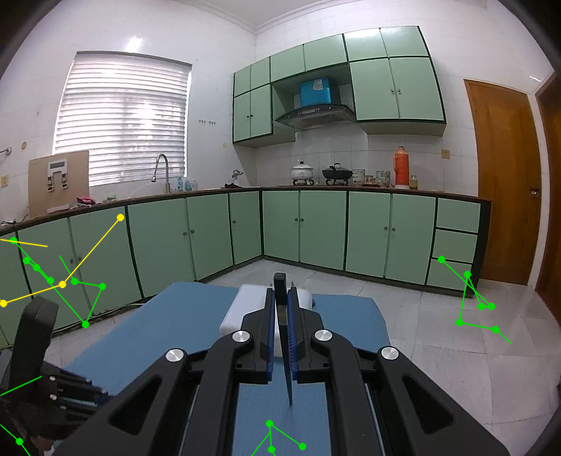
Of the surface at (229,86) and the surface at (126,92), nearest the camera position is the surface at (126,92).
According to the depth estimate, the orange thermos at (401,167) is 139cm from the camera.
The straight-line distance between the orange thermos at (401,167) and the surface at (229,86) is 227cm.
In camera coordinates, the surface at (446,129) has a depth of 138cm.
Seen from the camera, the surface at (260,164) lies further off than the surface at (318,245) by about 88cm.
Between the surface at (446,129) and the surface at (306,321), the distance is 230cm.
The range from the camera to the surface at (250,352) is 7cm.
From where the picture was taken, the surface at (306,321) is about 9cm away.
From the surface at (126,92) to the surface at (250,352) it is 233cm.
